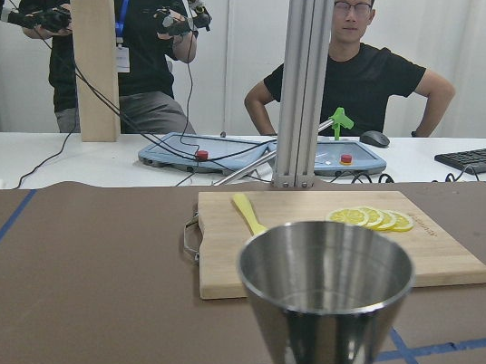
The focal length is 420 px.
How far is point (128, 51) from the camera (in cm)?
146.6
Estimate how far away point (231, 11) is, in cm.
238.7
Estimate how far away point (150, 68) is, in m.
1.544
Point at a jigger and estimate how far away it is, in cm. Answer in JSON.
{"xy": [326, 283], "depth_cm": 14.7}
